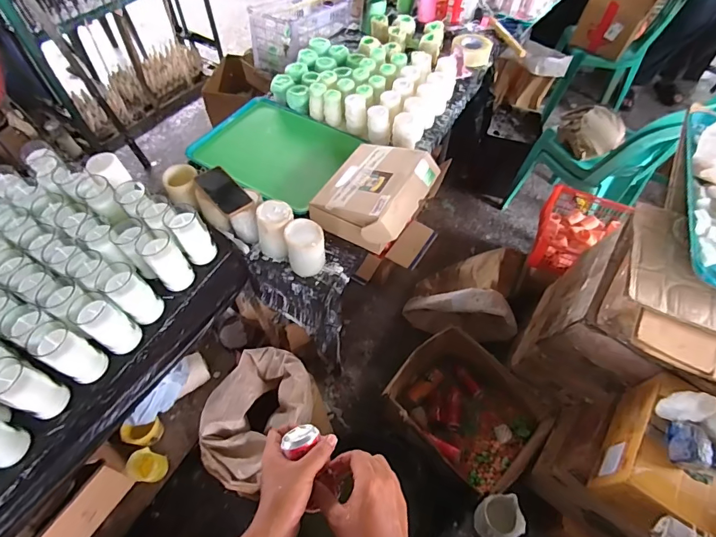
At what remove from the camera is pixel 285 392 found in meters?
1.136

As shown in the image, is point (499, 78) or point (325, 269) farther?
point (499, 78)

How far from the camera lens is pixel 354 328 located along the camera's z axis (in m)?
1.628

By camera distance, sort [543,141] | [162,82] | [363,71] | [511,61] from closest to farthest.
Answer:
[363,71], [543,141], [511,61], [162,82]

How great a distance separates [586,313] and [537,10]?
4.068 feet

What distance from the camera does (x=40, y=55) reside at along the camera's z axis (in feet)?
6.120

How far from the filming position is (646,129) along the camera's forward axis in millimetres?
1292

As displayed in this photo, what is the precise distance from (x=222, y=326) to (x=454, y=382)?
2.675 feet

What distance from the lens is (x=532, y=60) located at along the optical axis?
191.2 centimetres

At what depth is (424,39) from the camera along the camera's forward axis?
55.24 inches

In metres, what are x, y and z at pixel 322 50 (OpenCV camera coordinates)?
(-0.116, -0.721, 1.395)

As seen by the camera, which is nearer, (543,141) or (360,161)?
(360,161)

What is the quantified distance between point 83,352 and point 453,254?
55.17 inches

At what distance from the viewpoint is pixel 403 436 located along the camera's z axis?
3.837 feet

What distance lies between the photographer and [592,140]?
4.923 ft

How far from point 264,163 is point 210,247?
0.337 metres

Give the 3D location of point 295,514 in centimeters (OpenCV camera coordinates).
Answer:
(-7.2, 28.7, 49.0)

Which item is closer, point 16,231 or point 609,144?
point 16,231

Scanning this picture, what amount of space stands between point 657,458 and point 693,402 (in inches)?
5.10

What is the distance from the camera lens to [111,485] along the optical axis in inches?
37.63

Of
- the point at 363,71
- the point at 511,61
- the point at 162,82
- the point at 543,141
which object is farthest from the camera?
the point at 162,82

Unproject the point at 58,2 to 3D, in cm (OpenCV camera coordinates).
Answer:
(-129.7, -114.9, 182.3)

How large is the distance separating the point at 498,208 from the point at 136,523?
1.750 m
